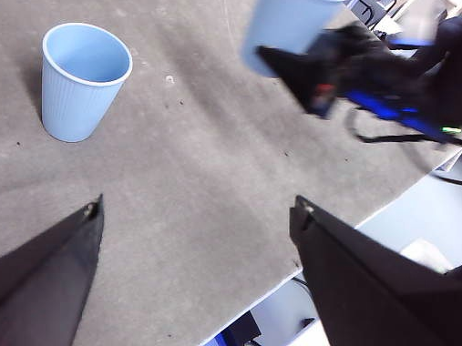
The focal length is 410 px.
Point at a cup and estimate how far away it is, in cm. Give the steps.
Pixel: (87, 66)
Endpoints: (87, 24), (87, 137)
Size in pixels = 137 - 24 = 113 px
True size ~ 11.7 cm
Distance from the camera = focal length * true size / size in pixels = 410 * 11.7 / 113 = 42.5 cm
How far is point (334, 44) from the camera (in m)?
0.408
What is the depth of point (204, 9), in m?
0.729
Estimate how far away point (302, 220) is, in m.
0.121
